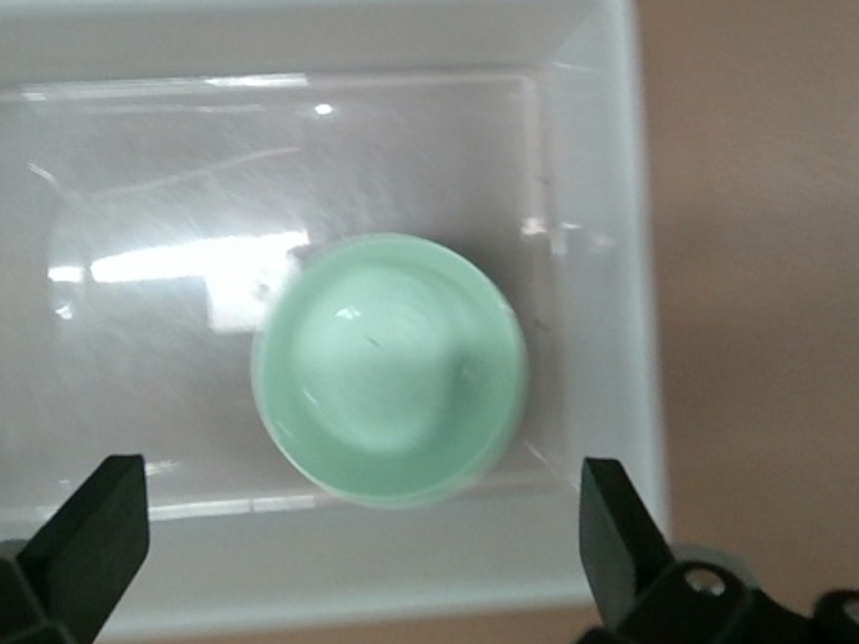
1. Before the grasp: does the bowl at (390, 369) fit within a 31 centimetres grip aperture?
yep
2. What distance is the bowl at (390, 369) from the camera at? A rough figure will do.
Somewhere near 38 centimetres.
